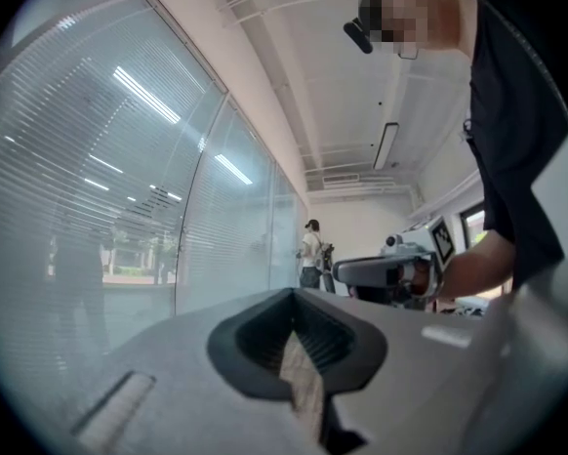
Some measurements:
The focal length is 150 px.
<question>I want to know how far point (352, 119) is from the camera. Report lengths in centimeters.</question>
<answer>212</answer>
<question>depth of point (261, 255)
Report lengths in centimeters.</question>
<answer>141</answer>
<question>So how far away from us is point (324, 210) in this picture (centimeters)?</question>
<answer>368</answer>
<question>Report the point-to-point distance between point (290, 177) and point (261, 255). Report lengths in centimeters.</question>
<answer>149</answer>
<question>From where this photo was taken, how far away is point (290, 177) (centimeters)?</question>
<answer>236</answer>
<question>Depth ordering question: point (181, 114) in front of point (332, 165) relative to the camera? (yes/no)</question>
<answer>yes</answer>
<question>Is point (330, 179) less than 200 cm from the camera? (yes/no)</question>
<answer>no</answer>
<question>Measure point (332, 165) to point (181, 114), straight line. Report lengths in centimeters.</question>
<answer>343</answer>
